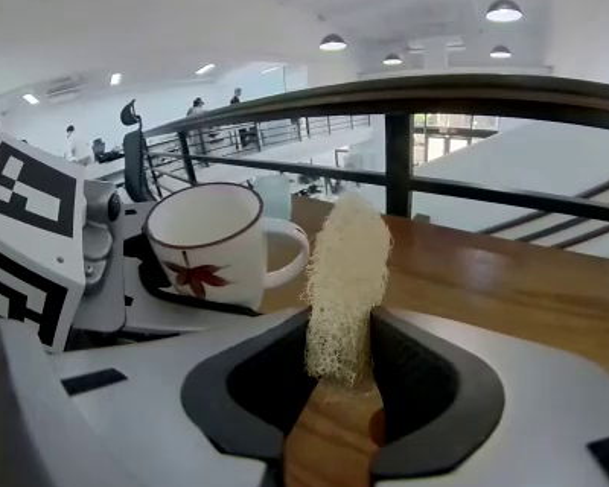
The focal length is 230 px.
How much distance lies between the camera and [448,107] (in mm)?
329

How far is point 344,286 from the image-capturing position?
101mm

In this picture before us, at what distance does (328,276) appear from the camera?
0.339 ft

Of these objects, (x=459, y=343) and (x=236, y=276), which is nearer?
(x=459, y=343)

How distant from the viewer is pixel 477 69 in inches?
122.70

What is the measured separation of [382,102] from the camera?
40.8 cm

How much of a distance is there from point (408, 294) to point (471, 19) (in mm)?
5381

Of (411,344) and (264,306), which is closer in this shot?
(411,344)

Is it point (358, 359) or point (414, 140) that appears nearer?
point (358, 359)

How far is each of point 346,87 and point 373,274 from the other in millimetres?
511

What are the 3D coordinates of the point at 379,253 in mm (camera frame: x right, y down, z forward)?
(35, 5, 106)

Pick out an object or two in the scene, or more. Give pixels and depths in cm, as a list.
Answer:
- loofah strip (344,291): 10.1 cm

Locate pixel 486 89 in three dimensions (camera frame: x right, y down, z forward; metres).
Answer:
(0.310, -0.259, 0.260)

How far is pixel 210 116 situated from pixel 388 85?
0.844m

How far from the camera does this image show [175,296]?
0.451 feet

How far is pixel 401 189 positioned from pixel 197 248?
46.0 cm

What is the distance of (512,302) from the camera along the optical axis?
22.5 centimetres

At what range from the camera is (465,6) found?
6.720 feet
